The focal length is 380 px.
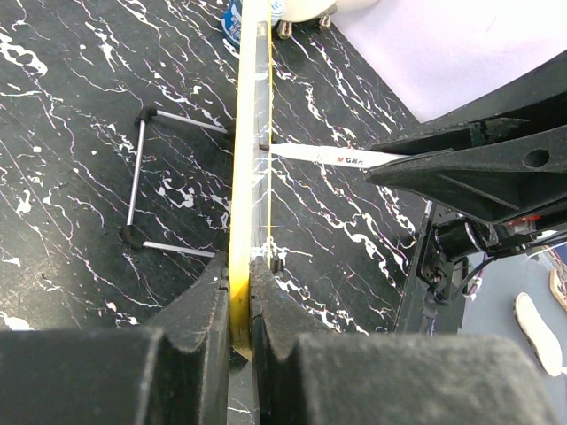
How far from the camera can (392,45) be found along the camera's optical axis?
0.751 metres

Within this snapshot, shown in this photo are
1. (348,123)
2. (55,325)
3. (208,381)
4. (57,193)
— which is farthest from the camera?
(348,123)

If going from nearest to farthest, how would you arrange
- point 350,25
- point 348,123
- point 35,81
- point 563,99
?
point 563,99 < point 35,81 < point 348,123 < point 350,25

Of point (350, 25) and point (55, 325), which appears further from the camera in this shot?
point (350, 25)

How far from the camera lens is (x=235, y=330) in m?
0.114

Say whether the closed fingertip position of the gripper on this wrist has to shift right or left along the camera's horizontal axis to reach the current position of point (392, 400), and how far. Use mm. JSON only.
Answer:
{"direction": "right", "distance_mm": 26}

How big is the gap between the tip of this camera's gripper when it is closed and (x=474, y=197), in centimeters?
15.1

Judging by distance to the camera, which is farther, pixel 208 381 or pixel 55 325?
pixel 55 325

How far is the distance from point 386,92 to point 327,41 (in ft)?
0.515

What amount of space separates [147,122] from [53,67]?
4.01 inches

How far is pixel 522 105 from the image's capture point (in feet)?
0.618

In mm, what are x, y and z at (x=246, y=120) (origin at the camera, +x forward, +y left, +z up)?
(141, 14, 34)

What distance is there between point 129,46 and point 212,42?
0.124 m

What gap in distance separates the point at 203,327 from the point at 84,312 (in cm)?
26.7

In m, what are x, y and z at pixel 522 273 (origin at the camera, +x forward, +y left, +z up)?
(0.842, -0.495, -0.127)

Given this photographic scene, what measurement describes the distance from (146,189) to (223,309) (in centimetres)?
30.4

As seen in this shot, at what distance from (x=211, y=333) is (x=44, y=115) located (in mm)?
347

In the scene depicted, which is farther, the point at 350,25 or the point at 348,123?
the point at 350,25

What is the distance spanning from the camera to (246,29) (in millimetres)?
157

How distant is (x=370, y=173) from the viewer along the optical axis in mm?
223

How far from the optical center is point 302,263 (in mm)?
464

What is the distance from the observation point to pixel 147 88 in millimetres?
413

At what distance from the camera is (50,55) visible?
355mm

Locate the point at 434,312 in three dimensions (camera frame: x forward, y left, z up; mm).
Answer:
(590, -223, -150)

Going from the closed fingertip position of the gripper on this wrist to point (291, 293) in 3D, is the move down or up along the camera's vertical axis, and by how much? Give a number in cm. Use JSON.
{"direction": "down", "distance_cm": 7.2}

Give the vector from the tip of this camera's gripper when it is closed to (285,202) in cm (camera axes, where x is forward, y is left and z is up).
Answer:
(33.5, -1.9, 3.2)

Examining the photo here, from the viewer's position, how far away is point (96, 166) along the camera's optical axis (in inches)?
13.56
